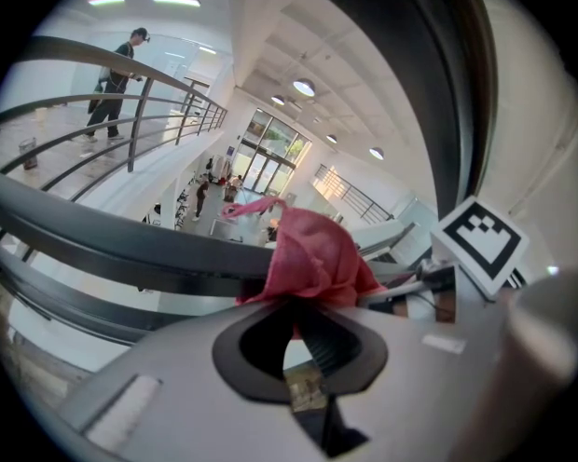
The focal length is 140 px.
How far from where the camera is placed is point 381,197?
4.58 meters

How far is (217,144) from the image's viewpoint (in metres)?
5.23

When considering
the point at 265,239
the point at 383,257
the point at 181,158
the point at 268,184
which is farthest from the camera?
the point at 268,184

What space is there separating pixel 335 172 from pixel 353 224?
305.2cm

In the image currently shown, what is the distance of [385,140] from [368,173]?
1.54 metres

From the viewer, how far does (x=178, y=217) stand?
2937 mm

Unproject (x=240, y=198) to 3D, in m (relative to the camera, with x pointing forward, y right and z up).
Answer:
(6.562, -2.372, 1.579)

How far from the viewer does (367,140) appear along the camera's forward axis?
4812mm

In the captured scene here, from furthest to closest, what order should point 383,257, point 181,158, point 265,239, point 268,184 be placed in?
point 268,184
point 265,239
point 383,257
point 181,158

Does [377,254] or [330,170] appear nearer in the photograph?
[377,254]

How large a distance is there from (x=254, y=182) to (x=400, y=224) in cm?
697.2

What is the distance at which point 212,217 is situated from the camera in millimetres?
4560

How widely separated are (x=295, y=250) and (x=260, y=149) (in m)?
7.51

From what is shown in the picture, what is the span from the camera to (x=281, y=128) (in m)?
5.83

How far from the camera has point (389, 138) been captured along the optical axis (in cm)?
384.6

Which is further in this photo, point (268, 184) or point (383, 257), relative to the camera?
point (268, 184)

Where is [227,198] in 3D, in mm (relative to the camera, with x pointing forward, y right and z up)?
(4763, -2227, 1162)

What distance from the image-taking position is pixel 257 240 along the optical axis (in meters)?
5.06

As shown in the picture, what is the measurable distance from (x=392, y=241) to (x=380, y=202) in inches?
64.86

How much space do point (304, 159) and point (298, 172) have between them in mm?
800

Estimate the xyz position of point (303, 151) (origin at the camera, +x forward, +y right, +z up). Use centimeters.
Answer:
(695.0, 78.6, 437.7)

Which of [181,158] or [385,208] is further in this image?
[385,208]

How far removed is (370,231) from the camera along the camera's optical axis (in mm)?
2936
